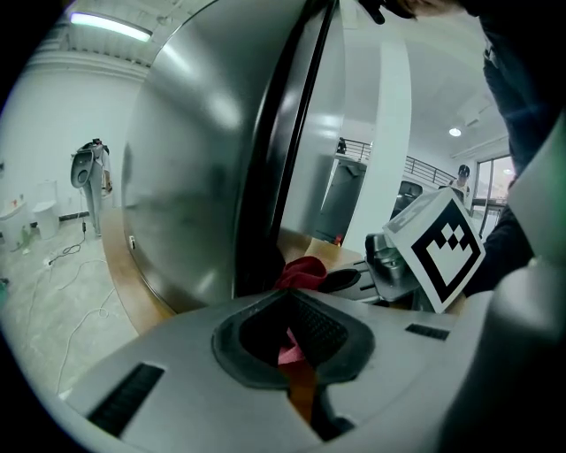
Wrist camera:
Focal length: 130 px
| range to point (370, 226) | 78 centimetres |
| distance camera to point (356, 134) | 506 centimetres |
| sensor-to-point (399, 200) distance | 145 centimetres |
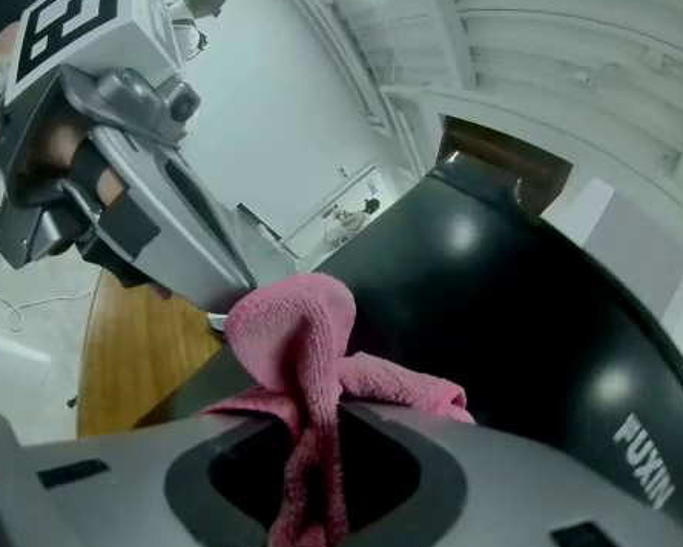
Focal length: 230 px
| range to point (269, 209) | 338 centimetres |
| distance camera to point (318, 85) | 250 centimetres |
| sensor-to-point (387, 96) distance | 241 centimetres |
